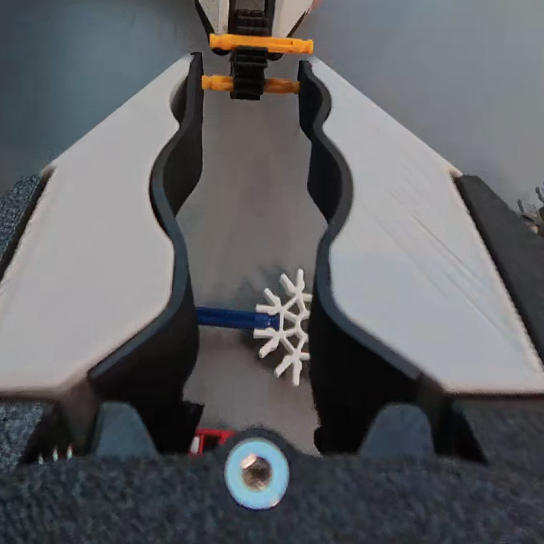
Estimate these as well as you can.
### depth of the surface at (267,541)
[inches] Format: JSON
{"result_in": 2}

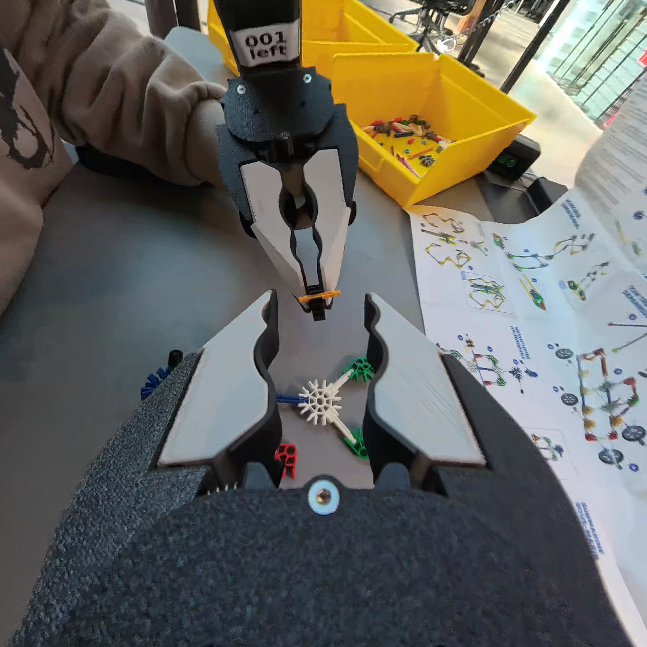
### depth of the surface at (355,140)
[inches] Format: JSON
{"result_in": 7}

